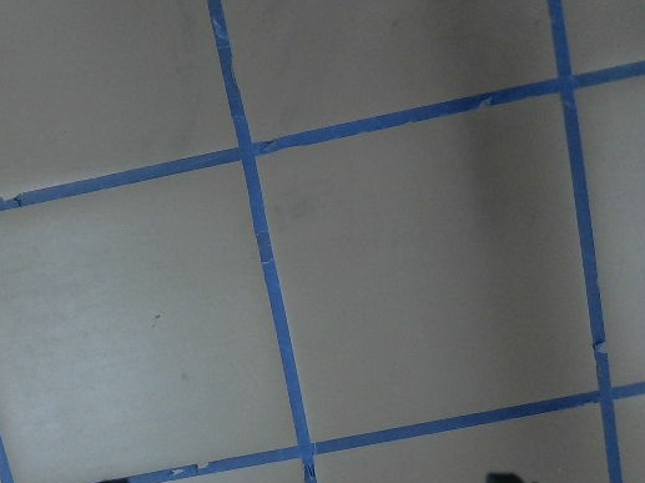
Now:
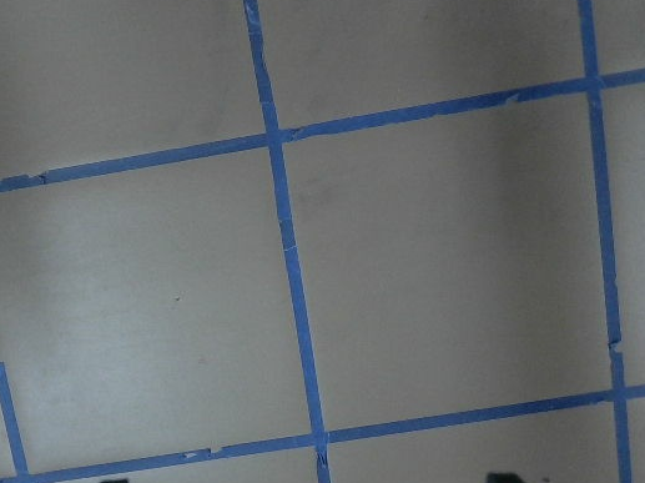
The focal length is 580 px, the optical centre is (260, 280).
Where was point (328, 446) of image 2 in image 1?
[315, 457]
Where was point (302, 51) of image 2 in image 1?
[271, 63]
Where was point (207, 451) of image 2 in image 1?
[194, 467]
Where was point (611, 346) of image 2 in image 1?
[596, 347]
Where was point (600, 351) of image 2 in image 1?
[585, 352]
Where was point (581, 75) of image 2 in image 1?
[554, 76]
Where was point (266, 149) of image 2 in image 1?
[239, 163]
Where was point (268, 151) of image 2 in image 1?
[242, 165]
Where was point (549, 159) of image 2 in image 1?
[525, 161]
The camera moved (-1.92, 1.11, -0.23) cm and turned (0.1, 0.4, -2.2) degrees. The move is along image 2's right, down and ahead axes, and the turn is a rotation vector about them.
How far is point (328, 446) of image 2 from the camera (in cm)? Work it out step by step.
Same point in image 1: (315, 457)
Lens distortion: small
With the camera's turn undone = (315, 457) rotated by (-0.1, -0.4, 2.2) degrees = (304, 460)
Shift in x = 304 − 328 = -24 px
Pixels from centre = 304 − 260 = 44 px
Depth = (focal length × move right − pixels from centre × move ahead) ÷ shift = (580 × (-1.92) − 44 × (-0.23)) ÷ (-24) = (-1113.6 − (-10.12)) ÷ (-24) = -1103.48 ÷ (-24) = 46.0 cm
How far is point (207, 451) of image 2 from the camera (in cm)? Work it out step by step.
Same point in image 1: (194, 467)
Lens distortion: small
With the camera's turn undone = (194, 467) rotated by (-0.1, -0.4, 2.2) degrees = (183, 466)
Shift in x = 183 − 207 = -24 px
Pixels from centre = 183 − 260 = -77 px
Depth = (focal length × move right − pixels from centre × move ahead) ÷ shift = (580 × (-1.92) − (-77) × (-0.23)) ÷ (-24) = (-1113.6 − 17.71) ÷ (-24) = -1131.31 ÷ (-24) = 47.1 cm
